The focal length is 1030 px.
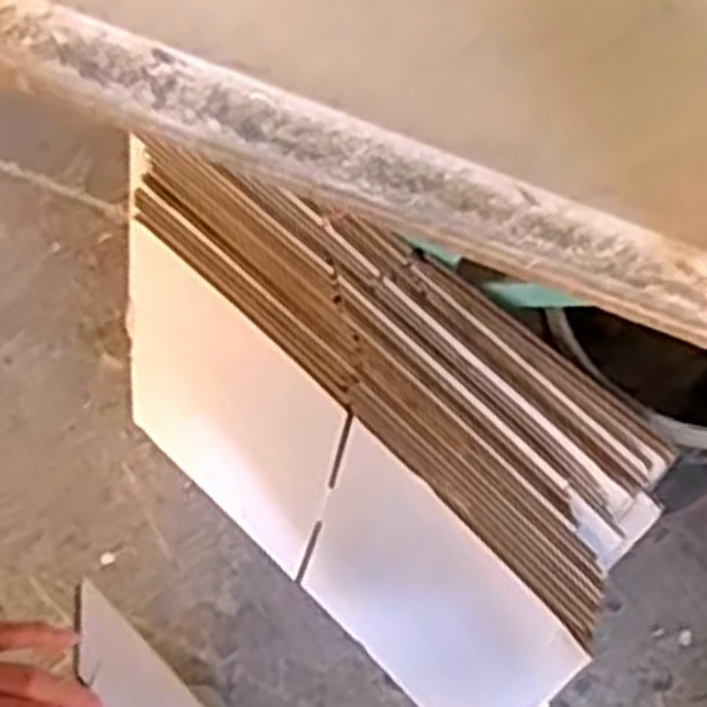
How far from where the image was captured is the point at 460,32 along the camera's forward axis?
643 millimetres

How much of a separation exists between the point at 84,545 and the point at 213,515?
0.167 m

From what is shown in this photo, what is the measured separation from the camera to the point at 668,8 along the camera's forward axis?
2.134 feet

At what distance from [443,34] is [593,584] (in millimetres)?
515

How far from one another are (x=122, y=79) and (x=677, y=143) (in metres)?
0.347

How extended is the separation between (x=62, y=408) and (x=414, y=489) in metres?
0.538

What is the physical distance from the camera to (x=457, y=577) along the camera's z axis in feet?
3.707

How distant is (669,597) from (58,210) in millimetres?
1037

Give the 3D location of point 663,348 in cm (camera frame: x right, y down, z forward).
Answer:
(40.5, -0.7, 133.3)

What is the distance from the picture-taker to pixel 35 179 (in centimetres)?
160.1

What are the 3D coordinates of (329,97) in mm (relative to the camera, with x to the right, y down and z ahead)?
(-14, -155, 627)

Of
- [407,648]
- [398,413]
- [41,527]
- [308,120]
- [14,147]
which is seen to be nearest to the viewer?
[308,120]

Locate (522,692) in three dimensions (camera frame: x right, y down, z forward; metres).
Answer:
(0.178, 0.355, 1.076)

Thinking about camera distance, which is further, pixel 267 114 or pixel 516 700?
pixel 516 700

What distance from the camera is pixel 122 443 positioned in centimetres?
140.2

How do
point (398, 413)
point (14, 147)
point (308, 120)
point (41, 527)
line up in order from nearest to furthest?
point (308, 120) → point (398, 413) → point (41, 527) → point (14, 147)

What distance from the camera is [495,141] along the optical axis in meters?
0.622

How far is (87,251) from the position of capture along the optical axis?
60.64 inches

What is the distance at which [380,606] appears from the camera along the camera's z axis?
1.234 metres

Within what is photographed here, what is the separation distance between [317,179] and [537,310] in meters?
0.492

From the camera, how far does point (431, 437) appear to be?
0.985 meters

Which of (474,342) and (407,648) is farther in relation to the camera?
(407,648)
